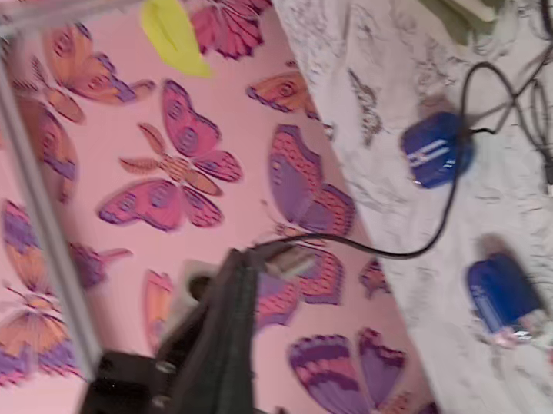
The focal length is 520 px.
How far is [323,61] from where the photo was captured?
2.095 feet

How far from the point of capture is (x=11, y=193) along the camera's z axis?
0.72 metres

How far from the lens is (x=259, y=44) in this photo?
81.6 centimetres

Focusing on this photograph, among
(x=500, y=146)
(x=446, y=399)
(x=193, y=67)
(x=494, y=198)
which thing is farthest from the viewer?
(x=446, y=399)

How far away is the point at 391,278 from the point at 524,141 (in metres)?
0.34

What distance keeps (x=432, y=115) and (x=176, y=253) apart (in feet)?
1.44

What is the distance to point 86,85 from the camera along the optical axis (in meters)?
0.76

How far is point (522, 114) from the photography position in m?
0.35

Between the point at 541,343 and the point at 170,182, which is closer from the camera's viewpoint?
the point at 541,343

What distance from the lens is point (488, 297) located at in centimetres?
41.5

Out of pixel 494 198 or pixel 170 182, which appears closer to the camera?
pixel 494 198

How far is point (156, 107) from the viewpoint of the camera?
2.538ft

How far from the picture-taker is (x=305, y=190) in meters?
0.79

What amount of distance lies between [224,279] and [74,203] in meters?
0.58

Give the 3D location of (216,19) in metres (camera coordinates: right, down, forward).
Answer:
(-0.093, -0.275, 0.811)

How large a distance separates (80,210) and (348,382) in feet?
1.45

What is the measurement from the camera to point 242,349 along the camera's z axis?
21.1cm

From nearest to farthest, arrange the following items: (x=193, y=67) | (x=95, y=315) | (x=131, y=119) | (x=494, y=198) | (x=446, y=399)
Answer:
(x=193, y=67) < (x=494, y=198) < (x=446, y=399) < (x=95, y=315) < (x=131, y=119)

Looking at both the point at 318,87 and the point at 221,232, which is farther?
the point at 221,232

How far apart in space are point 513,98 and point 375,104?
0.21m

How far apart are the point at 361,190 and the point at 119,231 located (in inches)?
13.44

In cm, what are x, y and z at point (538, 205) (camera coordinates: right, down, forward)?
(19.1, -0.1, 36.9)

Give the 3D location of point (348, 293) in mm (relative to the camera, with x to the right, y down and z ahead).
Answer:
(109, 120, 774)
